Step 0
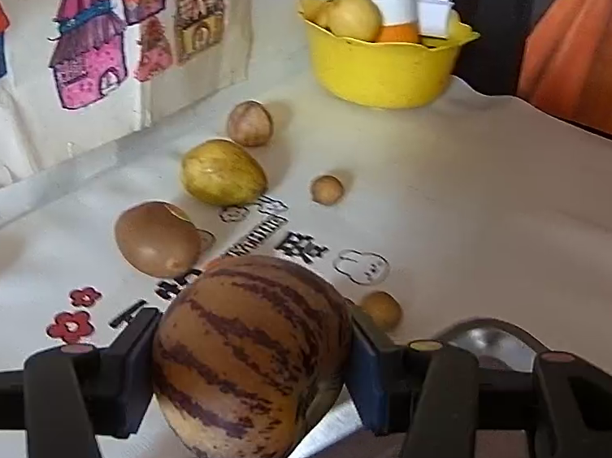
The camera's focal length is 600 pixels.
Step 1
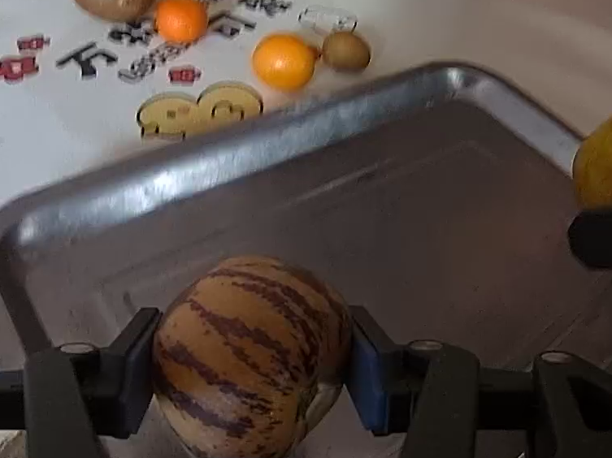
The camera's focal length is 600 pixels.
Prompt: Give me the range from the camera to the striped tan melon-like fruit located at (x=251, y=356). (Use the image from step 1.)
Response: Depth: 12 cm.

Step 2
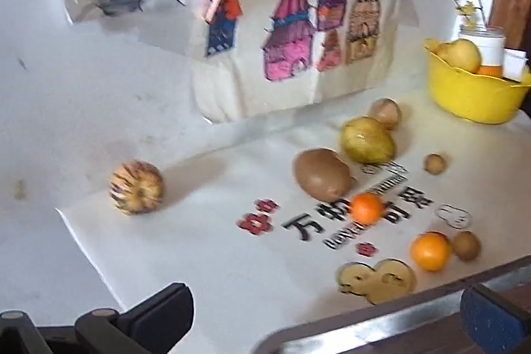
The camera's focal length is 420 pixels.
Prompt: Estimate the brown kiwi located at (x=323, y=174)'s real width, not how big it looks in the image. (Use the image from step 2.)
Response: 6 cm

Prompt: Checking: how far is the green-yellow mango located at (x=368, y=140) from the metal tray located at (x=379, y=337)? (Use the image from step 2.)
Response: Close to 26 cm.

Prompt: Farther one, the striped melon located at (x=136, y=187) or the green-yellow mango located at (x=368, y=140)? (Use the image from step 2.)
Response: The farther one is the green-yellow mango.

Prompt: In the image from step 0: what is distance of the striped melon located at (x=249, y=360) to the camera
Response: Its depth is about 12 cm.

